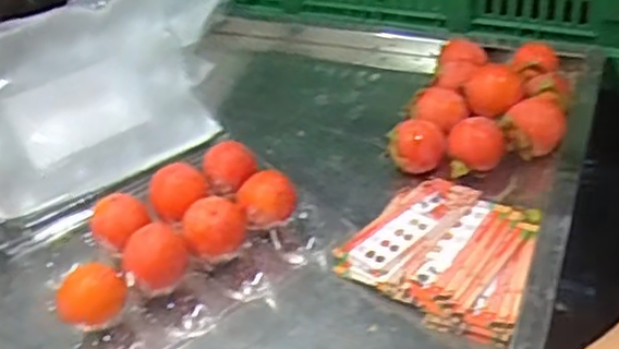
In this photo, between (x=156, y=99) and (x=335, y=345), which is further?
(x=156, y=99)

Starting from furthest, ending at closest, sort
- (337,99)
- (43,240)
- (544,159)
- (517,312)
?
(337,99) > (544,159) > (43,240) > (517,312)

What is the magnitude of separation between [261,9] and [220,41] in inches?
2.61

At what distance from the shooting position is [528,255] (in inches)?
19.55

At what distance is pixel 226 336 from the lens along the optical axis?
1.594 ft

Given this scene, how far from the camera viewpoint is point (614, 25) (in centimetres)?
69.4

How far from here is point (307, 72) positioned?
74.5 cm

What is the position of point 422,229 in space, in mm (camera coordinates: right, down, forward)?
(80, 39, 528)

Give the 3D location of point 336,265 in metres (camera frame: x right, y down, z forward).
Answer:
(0.019, 0.064, 0.522)

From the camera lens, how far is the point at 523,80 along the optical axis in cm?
64.1

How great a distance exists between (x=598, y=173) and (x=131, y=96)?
0.480 m

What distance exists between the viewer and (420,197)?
559 mm

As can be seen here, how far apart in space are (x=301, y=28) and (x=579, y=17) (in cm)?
27.8

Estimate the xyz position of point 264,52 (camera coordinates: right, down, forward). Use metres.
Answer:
(-0.048, -0.130, 0.790)

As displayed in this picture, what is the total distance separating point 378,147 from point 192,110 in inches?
6.25

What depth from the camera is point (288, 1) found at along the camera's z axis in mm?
846

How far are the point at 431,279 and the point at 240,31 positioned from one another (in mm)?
408

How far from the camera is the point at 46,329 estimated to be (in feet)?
1.626

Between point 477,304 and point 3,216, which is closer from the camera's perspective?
point 477,304

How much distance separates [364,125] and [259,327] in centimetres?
23.6

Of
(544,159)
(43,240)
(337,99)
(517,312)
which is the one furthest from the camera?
(337,99)

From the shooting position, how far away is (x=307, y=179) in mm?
606

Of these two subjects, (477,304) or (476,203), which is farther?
(476,203)
